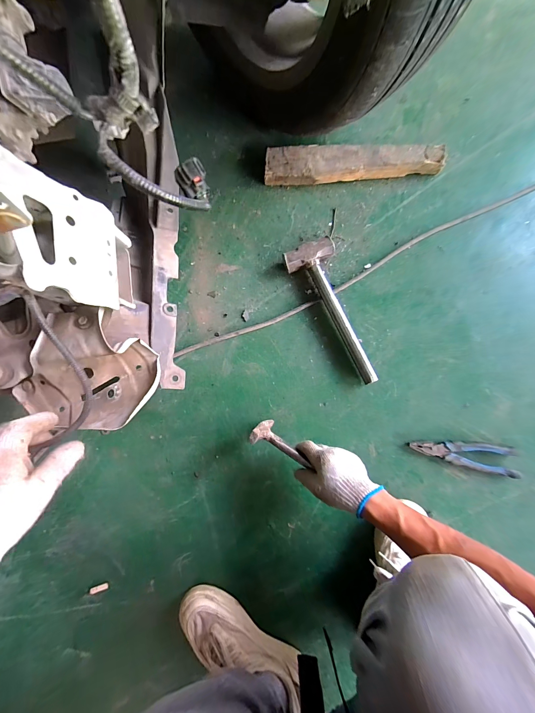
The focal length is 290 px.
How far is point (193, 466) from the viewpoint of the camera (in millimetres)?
597

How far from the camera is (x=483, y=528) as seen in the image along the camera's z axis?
21.19 inches

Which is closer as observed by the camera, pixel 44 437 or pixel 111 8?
pixel 111 8

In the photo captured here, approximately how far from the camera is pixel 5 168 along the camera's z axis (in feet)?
0.84

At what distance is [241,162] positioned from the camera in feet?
2.19

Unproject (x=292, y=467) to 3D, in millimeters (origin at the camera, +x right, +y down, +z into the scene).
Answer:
(51, 225, 577)

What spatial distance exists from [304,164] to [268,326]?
36.0 centimetres

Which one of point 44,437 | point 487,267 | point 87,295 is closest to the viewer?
point 87,295

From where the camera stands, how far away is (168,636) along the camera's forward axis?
21.83 inches

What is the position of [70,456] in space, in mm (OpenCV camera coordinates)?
(-226, 115, 327)

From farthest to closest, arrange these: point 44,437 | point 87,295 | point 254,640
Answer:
1. point 254,640
2. point 44,437
3. point 87,295

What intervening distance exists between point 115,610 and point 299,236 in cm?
87.6

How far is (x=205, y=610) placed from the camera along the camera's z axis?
0.52 metres

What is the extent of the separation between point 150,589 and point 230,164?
3.067 feet

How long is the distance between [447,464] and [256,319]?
1.563ft

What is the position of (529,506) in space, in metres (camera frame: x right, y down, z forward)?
(0.482, 0.276, 0.524)

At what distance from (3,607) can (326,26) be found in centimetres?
117.4

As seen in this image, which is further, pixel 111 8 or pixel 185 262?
pixel 185 262

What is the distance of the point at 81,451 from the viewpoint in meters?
0.34

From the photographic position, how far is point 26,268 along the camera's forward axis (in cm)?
25.8

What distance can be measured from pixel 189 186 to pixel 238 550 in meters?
0.62

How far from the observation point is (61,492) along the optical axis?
599mm

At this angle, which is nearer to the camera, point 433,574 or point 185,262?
point 433,574
